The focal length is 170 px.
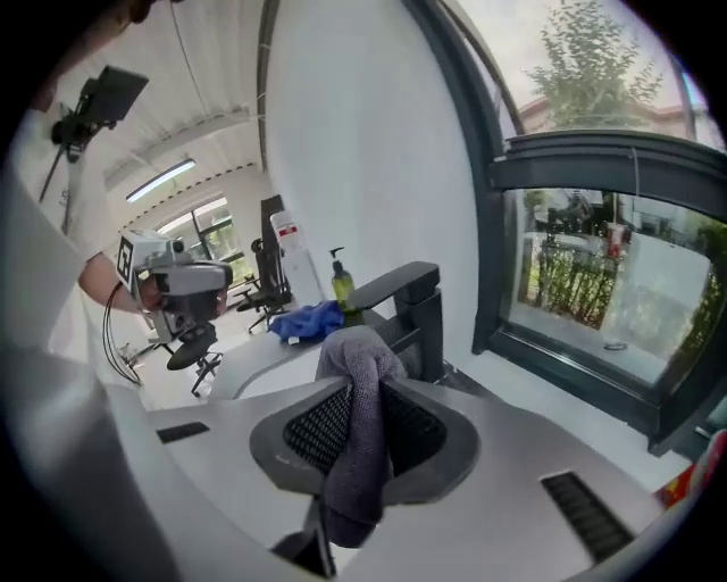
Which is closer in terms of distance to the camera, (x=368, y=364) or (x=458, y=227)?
(x=368, y=364)

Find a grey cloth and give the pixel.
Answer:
[354,455]

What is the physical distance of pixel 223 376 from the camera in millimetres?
345

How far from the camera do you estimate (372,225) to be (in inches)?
20.07

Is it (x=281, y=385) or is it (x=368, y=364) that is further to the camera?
(x=281, y=385)

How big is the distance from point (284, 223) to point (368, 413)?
6.274ft

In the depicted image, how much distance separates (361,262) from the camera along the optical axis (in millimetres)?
679

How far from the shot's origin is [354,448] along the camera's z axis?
0.295 feet

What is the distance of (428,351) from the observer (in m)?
0.20

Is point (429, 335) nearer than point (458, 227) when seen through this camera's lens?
Yes

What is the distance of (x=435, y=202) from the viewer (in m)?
0.34

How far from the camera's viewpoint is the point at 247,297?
6.171 ft

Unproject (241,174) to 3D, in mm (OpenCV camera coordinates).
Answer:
(-2609, -2447, 2651)

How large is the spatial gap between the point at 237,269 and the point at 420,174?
4.62 meters

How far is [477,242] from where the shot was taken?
42.8 centimetres

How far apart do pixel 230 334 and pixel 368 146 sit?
3.17 meters

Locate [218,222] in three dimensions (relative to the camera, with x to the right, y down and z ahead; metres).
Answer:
(-3.416, -1.618, 3.039)

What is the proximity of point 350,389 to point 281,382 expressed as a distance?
12.17 inches
